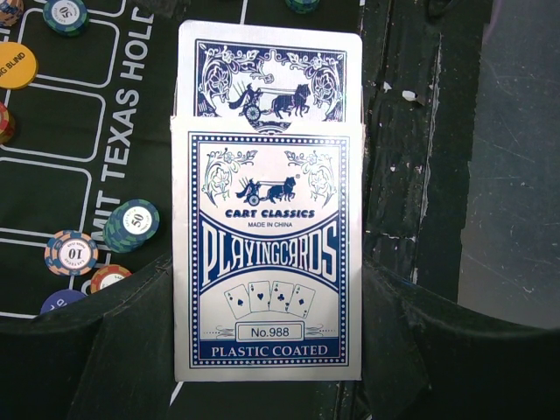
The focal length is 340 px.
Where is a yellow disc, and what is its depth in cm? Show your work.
Location: (13, 66)
Opposite edges: (19, 43), (19, 87)
Size in pixels = 87 − 43 = 44 px
True size ≈ 4.5 cm
Distance from the camera = focal length × true size ÷ size in pixels = 340 × 4.5 ÷ 44 = 34.8 cm
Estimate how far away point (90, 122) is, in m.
0.346
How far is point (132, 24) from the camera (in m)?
0.359
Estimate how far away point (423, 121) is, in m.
0.400
